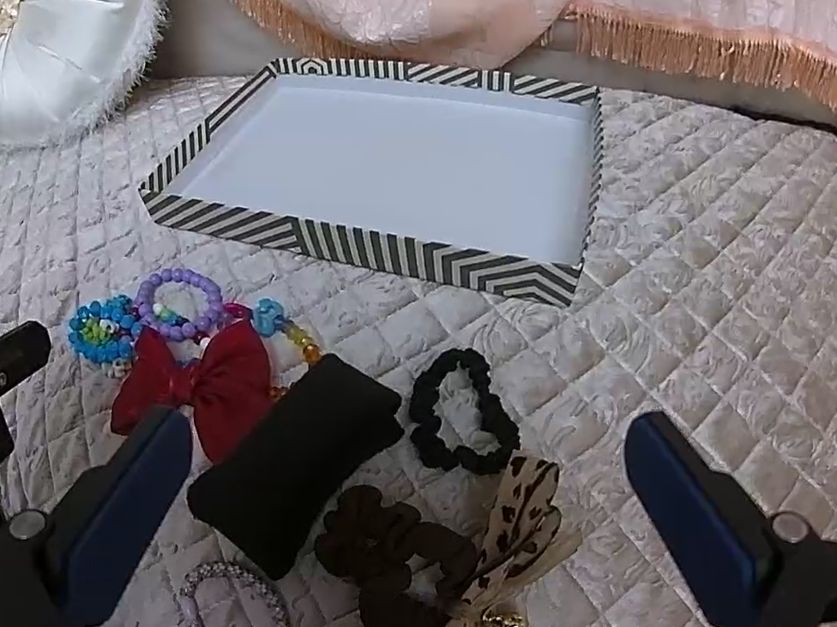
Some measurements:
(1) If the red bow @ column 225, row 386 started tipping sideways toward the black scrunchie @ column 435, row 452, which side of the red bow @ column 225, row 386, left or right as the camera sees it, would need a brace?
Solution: Right.
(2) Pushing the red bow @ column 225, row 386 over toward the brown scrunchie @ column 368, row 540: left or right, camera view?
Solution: Right.
